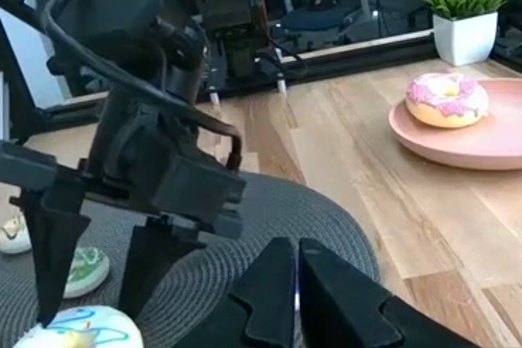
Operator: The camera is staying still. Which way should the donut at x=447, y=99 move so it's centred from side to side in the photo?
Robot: Left
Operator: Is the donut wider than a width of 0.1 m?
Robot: No
